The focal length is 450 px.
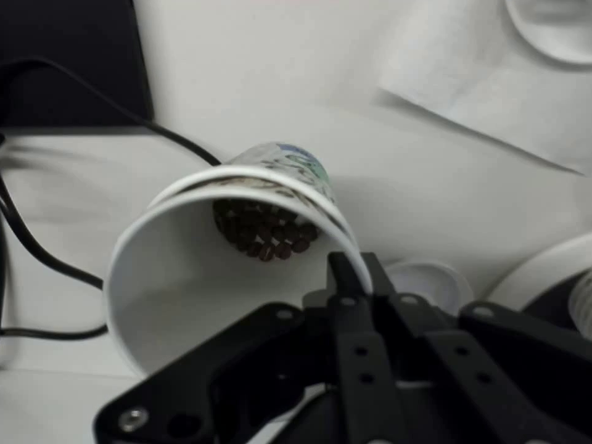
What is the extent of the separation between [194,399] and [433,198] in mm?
290

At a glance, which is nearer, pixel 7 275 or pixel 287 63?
pixel 287 63

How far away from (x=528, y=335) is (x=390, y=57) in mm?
229

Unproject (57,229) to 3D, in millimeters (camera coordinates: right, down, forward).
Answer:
(-213, 7, 395)

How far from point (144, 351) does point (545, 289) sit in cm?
30.6

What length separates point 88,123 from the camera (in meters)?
0.330

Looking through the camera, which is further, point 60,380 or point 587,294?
point 60,380

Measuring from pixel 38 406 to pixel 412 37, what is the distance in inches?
19.68

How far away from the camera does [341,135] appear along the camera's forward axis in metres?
0.330

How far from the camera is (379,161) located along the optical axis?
0.337 metres

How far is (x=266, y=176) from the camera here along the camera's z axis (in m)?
0.147

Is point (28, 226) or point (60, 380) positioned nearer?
point (28, 226)

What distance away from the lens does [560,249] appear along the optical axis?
349 mm

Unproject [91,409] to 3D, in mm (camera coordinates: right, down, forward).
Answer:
(-214, 197, 463)

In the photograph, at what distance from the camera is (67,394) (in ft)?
1.570

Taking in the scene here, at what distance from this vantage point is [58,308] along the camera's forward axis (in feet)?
1.473

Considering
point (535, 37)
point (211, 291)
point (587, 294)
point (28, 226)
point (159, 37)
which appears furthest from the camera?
point (28, 226)

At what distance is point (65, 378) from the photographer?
49.4cm

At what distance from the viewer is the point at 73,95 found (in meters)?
0.319

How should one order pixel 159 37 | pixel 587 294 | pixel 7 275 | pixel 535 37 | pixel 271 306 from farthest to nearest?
pixel 7 275
pixel 587 294
pixel 159 37
pixel 535 37
pixel 271 306

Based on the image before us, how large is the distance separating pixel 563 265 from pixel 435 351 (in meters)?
0.298

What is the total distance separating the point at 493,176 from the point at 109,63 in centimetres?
28.1

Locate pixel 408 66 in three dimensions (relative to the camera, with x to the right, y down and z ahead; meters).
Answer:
(0.071, -0.098, 0.292)
